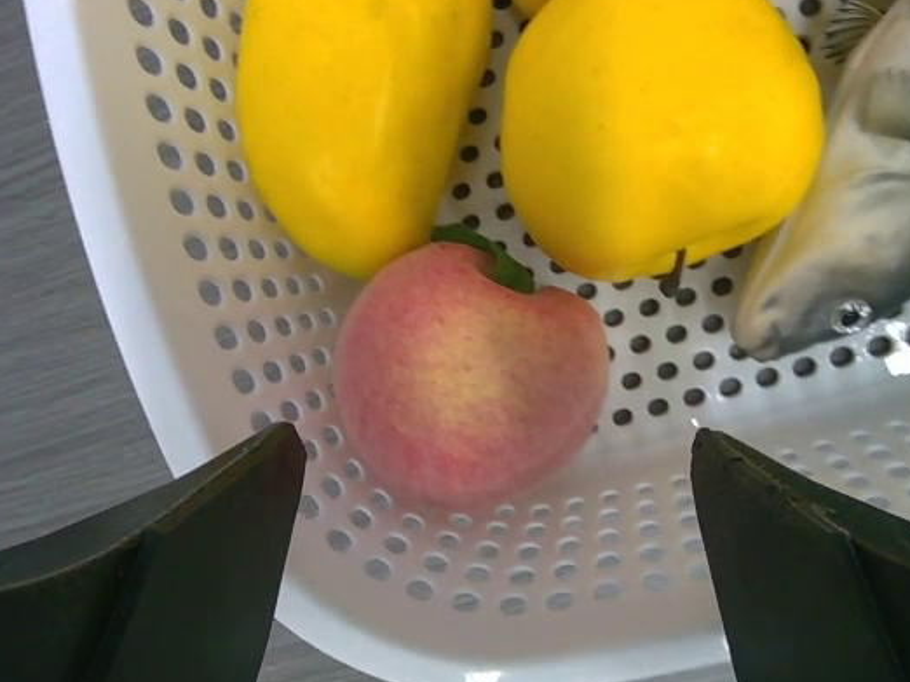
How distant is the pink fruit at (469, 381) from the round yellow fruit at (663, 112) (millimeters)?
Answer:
71
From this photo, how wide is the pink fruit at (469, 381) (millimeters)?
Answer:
65
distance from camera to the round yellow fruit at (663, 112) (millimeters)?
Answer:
145
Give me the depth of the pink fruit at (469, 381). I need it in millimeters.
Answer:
153
